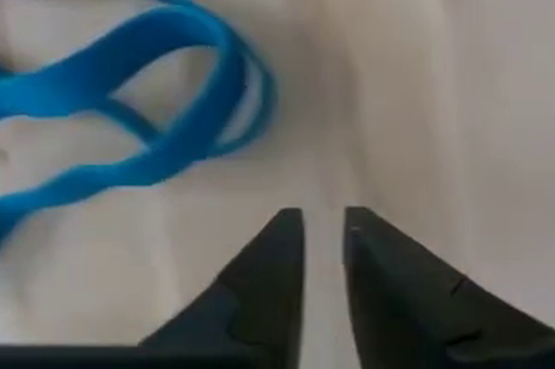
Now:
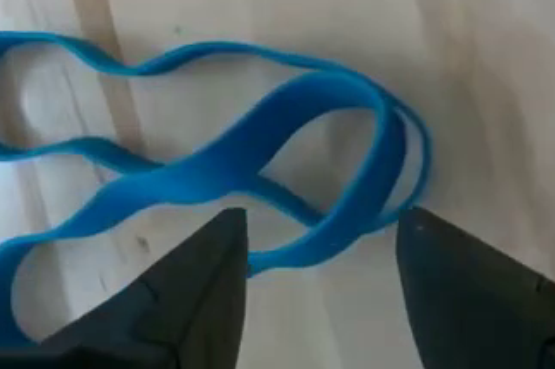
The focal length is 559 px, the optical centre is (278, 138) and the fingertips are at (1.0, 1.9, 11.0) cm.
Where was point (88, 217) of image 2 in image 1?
out of view
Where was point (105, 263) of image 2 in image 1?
out of view
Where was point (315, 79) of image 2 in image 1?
[171, 14]
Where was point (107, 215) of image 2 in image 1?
out of view
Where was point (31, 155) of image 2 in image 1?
out of view
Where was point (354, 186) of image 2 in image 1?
[188, 109]
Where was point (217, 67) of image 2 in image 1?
out of view
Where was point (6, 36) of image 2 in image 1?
out of view
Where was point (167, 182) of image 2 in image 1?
[26, 95]
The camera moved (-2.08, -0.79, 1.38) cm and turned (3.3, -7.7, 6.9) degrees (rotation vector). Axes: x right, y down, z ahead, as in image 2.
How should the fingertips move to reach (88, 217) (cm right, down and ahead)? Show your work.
Same point in image 1: out of view, so can't triangulate
Depth ≈ 16.9 cm
Right of the camera = (x - centre x) · depth / focal length = (88 - 278) · 16.9 / 559 = -5.7 cm
Down from the camera = (y - centre y) · depth / focal length = (217 - 138) · 16.9 / 559 = 2.4 cm
From the fingertips = (right, down, depth) - fingertips = (-5.7, 2.4, 16.9) - (1.0, 1.9, 11.0) = (-6.7, 0.5, 5.9) cm
Between the fingers? no
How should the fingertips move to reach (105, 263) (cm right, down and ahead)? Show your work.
Same point in image 1: out of view, so can't triangulate
Depth ≈ 17.9 cm
Right of the camera = (x - centre x) · depth / focal length = (105 - 278) · 17.9 / 559 = -5.5 cm
Down from the camera = (y - centre y) · depth / focal length = (263 - 138) · 17.9 / 559 = 4.0 cm
From the fingertips = (right, down, depth) - fingertips = (-5.5, 4.0, 17.9) - (1.0, 1.9, 11.0) = (-6.5, 2.1, 6.9) cm
Between the fingers? no
